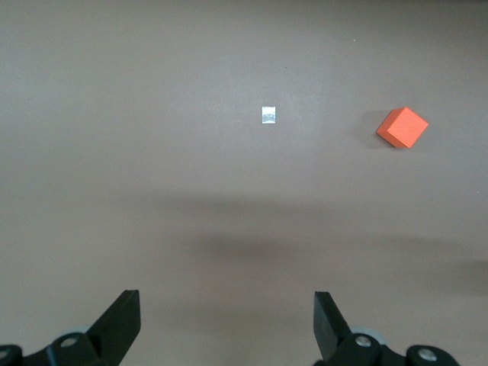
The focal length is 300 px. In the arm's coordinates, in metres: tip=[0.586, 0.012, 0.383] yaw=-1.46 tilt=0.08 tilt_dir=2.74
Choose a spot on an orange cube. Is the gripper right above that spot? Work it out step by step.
Orange cube: pixel (402, 127)
Going straight down, the gripper lands at: (249, 186)
Offset right in the image: about 0.253 m
Offset up in the image: about 0.102 m
Image right, in the arm's axes = (cos(yaw), sin(yaw)) = (cos(-1.46), sin(-1.46)) = (0.111, -0.994)
Image up, in the arm's axes = (-sin(yaw), cos(yaw)) = (0.994, 0.111)
Move = offset right * image right + offset up * image up = 0.253 * (0.111, -0.994) + 0.102 * (0.994, 0.111) = (0.129, -0.240) m
New position = tip + move = (0.586, 0.012) + (0.129, -0.240) = (0.715, -0.228) m
Length of the move = sqrt(0.129^2 + (-0.240)^2) = 0.272 m
Lined up (within 0.02 m)? 0.272 >= 0.02, so no
